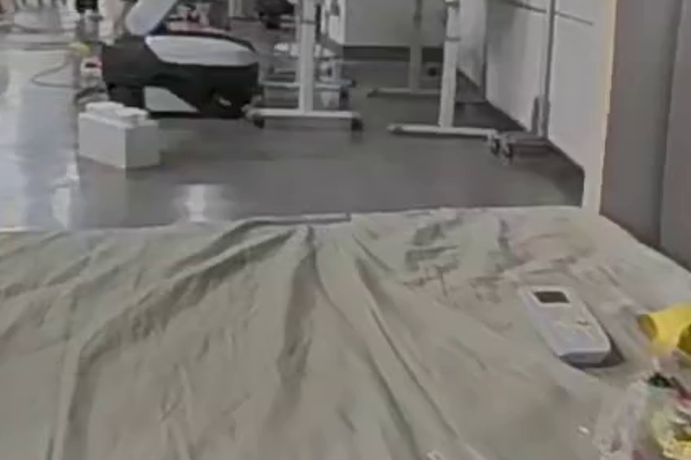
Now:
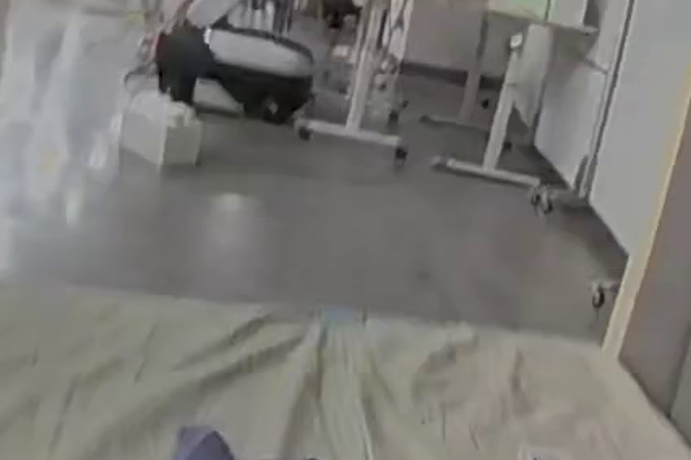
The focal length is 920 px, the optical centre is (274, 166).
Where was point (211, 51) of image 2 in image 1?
[155, 55]
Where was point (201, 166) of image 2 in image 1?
[164, 165]
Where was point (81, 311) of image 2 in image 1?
[72, 242]
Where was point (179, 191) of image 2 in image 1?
[146, 188]
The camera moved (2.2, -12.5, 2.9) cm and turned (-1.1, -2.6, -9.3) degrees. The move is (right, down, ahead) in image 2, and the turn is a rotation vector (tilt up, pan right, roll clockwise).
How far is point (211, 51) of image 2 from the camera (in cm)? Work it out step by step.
Same point in image 1: (155, 55)
Lens distortion: small
Without the rotation = (155, 55) rotated by (1.1, 2.6, 9.3) degrees = (218, 23)
Shift in y = 23 - 51 = -28 px
Pixels from centre = 23 - 166 = -143 px
Depth = (focal length · move down - pixels from centre · move ahead) / shift = (920 · (-12.5) - (-143) · 2.9) / (-28) = (-11500 - (-414.7)) / (-28) = -11085.3 / (-28) = 395.9 cm
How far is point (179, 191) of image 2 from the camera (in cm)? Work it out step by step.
Same point in image 1: (146, 188)
Lens distortion: small
Without the rotation = (146, 188) rotated by (1.1, 2.6, 9.3) degrees = (188, 153)
Shift in y = 153 - 191 = -38 px
Pixels from centre = 153 - 166 = -13 px
Depth = (focal length · move down - pixels from centre · move ahead) / shift = (920 · (-12.5) - (-13) · 2.9) / (-38) = (-11500 - (-37.7)) / (-38) = -11462.3 / (-38) = 301.6 cm
